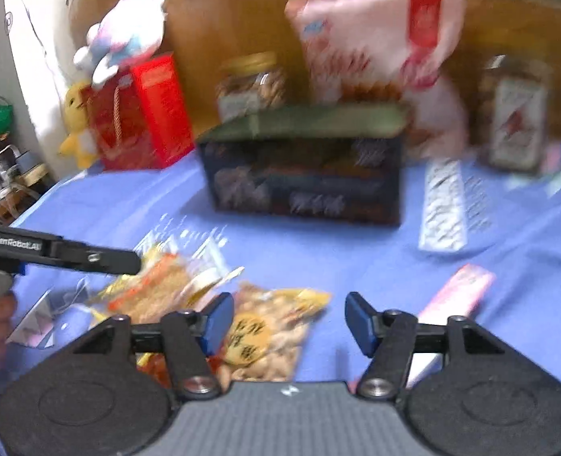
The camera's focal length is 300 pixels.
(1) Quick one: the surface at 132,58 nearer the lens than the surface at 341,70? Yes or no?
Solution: no
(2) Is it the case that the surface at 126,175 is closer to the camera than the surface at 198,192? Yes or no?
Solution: no
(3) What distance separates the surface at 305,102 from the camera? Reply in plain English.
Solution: Measured from the camera, the surface at 305,102 is 43.5 cm away.
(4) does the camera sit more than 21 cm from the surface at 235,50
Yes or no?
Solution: yes
